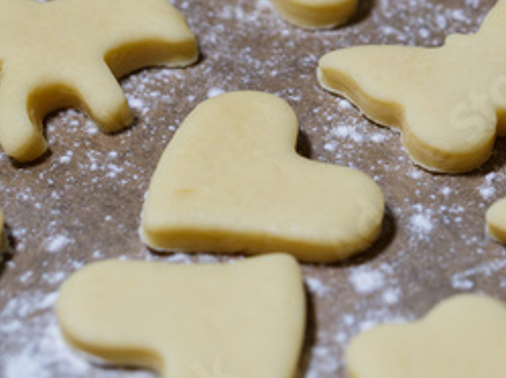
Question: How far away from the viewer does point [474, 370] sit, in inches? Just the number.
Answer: 11.6

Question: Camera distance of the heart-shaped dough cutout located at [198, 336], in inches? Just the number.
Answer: 11.8

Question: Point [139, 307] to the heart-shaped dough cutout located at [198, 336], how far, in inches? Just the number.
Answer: 0.5

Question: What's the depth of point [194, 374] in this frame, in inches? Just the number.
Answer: 11.7

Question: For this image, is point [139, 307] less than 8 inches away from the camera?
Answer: No

